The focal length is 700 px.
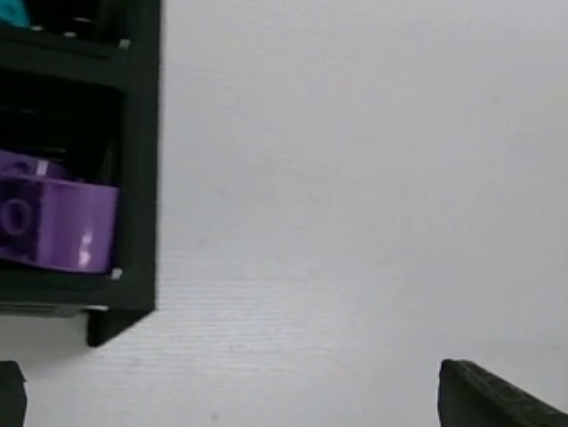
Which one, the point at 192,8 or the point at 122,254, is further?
the point at 192,8

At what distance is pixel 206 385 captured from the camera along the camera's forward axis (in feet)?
1.257

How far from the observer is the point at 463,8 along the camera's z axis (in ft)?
1.796

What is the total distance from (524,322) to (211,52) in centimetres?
27.8

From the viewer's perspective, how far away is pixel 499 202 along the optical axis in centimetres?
50.9

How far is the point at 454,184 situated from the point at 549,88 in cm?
13.3

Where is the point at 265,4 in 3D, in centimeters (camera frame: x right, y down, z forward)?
(-1.3, -13.5, 47.4)

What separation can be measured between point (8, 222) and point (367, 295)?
249 mm

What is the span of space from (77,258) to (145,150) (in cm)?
5.0

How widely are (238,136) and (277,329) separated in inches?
4.75

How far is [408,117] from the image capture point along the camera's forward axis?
0.496 m

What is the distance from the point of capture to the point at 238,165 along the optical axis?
43.1cm

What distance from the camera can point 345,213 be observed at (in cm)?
45.3

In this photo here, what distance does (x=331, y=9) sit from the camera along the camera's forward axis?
495 mm

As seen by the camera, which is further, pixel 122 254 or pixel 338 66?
pixel 338 66

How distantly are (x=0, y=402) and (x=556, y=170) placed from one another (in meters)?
0.489

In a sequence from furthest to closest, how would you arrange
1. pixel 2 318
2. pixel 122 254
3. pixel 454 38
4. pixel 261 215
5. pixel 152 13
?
1. pixel 454 38
2. pixel 261 215
3. pixel 2 318
4. pixel 152 13
5. pixel 122 254

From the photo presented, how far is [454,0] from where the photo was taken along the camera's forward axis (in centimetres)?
54.6

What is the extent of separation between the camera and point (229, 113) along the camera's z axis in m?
0.439

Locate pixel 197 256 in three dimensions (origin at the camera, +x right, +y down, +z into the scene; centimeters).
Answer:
(-5.0, 2.5, 40.3)

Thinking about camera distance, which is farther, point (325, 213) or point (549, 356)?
point (549, 356)

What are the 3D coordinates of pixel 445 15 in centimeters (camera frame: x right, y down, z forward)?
(11.8, -14.4, 53.8)

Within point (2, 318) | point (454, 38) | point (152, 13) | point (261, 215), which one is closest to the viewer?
point (152, 13)
